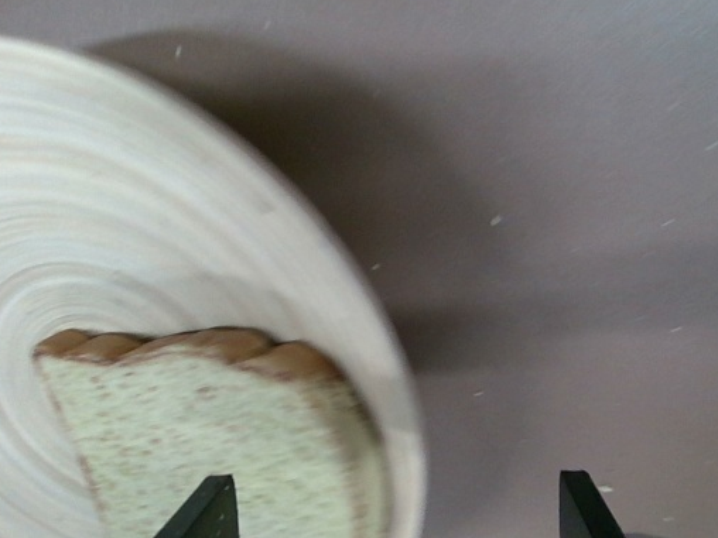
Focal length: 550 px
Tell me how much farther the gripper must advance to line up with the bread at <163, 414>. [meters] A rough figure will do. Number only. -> 0.06
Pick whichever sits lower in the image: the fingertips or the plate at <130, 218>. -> the fingertips
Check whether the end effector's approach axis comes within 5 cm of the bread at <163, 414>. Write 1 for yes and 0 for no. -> 0
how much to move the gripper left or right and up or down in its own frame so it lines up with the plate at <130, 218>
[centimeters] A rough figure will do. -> 11 left / 8 up
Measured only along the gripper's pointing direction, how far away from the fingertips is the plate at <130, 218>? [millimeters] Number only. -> 69
